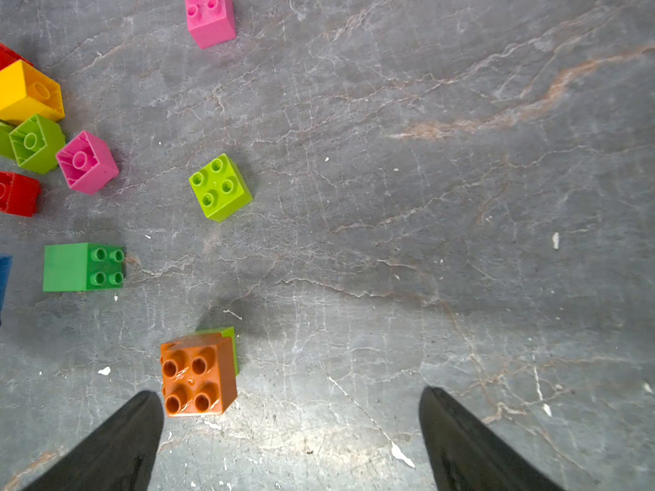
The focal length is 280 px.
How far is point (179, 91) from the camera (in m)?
0.226
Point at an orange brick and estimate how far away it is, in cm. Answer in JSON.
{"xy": [198, 380], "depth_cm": 14.0}
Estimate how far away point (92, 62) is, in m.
0.248
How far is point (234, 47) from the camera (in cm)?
21.9
